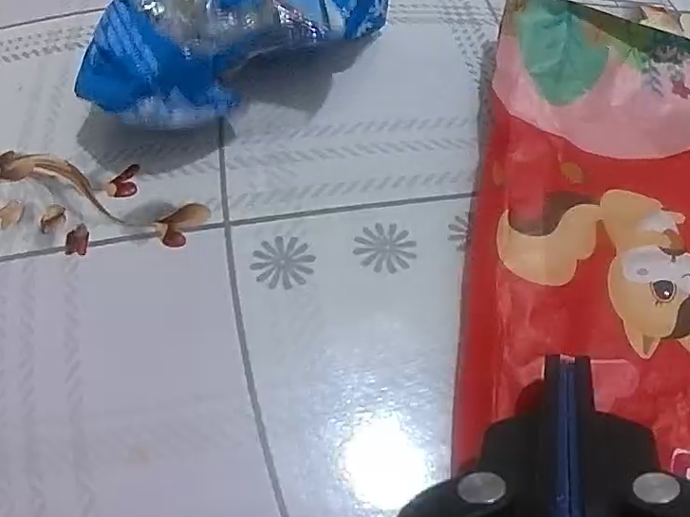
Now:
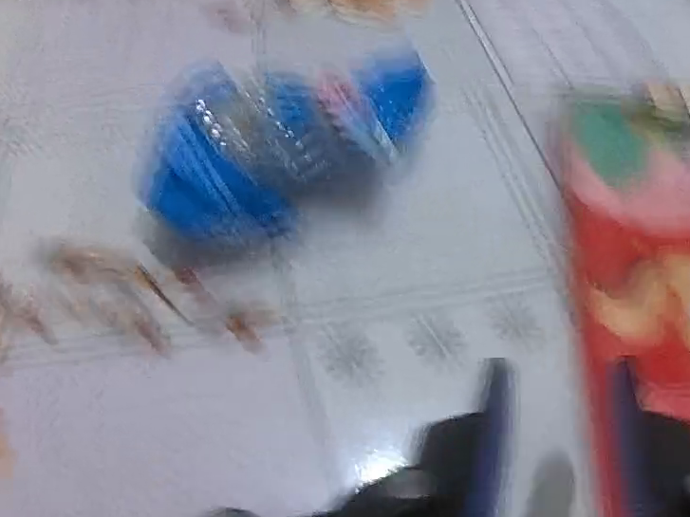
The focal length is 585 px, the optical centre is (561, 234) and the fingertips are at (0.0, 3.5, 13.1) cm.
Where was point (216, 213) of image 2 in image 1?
[149, 96]
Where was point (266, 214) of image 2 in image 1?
[200, 94]
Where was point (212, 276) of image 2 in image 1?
[148, 180]
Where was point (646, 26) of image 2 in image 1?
out of view
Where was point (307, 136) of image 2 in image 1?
[250, 13]
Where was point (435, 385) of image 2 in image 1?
[376, 294]
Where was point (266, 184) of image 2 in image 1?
[198, 58]
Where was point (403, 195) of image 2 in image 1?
[363, 97]
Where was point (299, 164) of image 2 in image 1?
[235, 39]
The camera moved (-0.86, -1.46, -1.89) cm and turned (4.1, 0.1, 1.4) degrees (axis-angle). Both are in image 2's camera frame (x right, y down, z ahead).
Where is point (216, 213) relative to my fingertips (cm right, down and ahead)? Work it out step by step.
Match in image 1: (149, 96)
Lens distortion: too large to triangulate
Estimated depth ≈ 13.3 cm
Right of the camera ≈ -9.0 cm
Down from the camera ≈ -0.5 cm
From the fingertips = (right, down, depth) - fingertips = (-9.0, -0.5, 13.3) - (0.0, 3.5, 13.1) = (-9.0, -4.0, 0.2) cm
Between the fingers? no
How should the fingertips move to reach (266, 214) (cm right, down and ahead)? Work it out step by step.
Match in image 1: (200, 94)
Lens distortion: too large to triangulate
Estimated depth ≈ 14.7 cm
Right of the camera ≈ -8.2 cm
Down from the camera ≈ -0.6 cm
From the fingertips = (right, down, depth) - fingertips = (-8.2, -0.6, 14.7) - (0.0, 3.5, 13.1) = (-8.2, -4.1, 1.6) cm
Between the fingers? no
